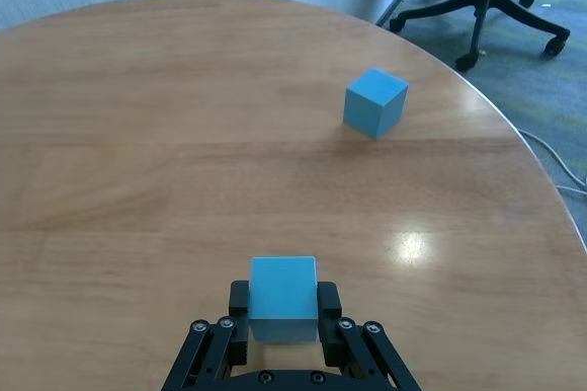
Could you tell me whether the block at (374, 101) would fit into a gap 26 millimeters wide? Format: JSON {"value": false}
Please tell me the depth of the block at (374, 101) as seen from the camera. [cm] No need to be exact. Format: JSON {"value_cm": 26}
